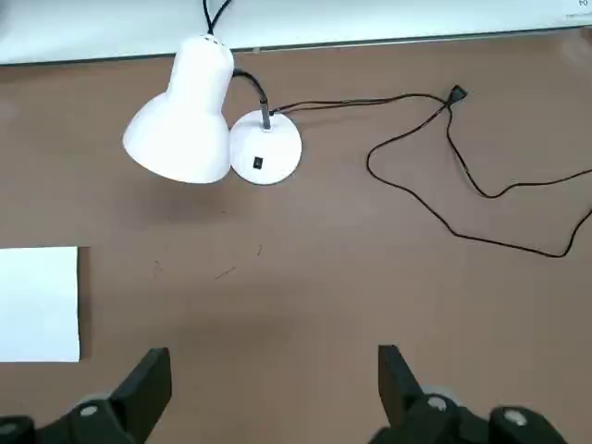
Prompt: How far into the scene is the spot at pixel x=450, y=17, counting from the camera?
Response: 0.681 meters

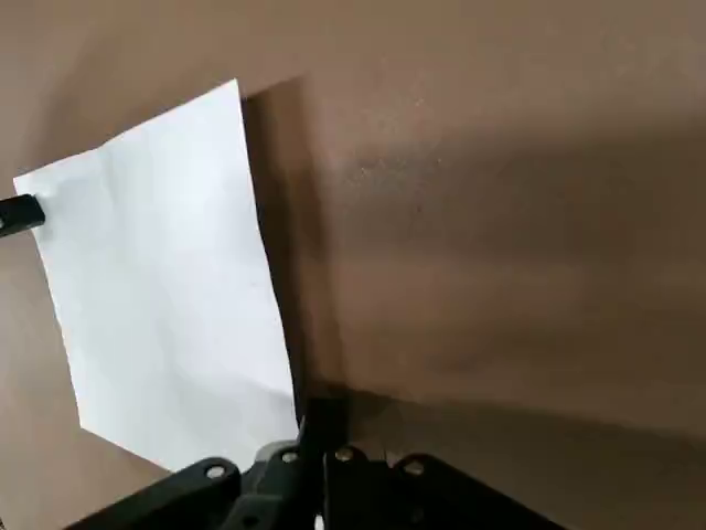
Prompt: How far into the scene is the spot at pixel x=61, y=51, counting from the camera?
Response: 0.231 meters

